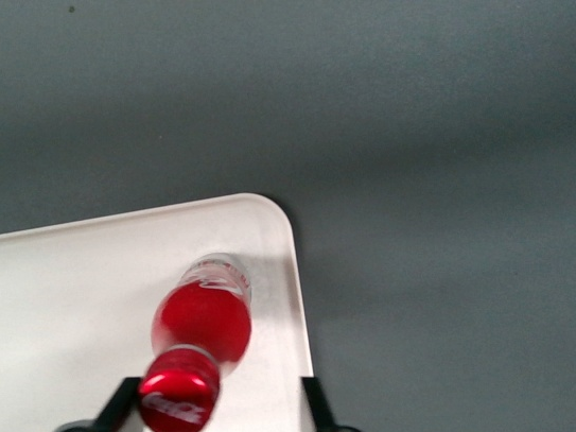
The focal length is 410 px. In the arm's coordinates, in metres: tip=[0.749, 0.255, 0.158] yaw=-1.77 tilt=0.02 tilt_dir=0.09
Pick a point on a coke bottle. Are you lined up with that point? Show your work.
Coke bottle: at (202, 324)
Where the gripper would land: (215, 395)
Error right in the image ≈ -0.007 m
Error up in the image ≈ 0.022 m
Image right, in the arm's axes = (cos(yaw), sin(yaw)) = (cos(-1.77), sin(-1.77)) = (-0.198, -0.980)
Image up, in the arm's axes = (-sin(yaw), cos(yaw)) = (0.980, -0.198)
Move = error right · image right + error up · image up = -0.007 · (-0.198, -0.980) + 0.022 · (0.980, -0.198) = (0.023, 0.003) m
New position = tip + move = (0.749, 0.255) + (0.023, 0.003) = (0.772, 0.258) m
Length of the move = √(0.023² + 0.003²) = 0.023 m
Lined up (within 0.02 m)? 0.023 ≥ 0.02, so no
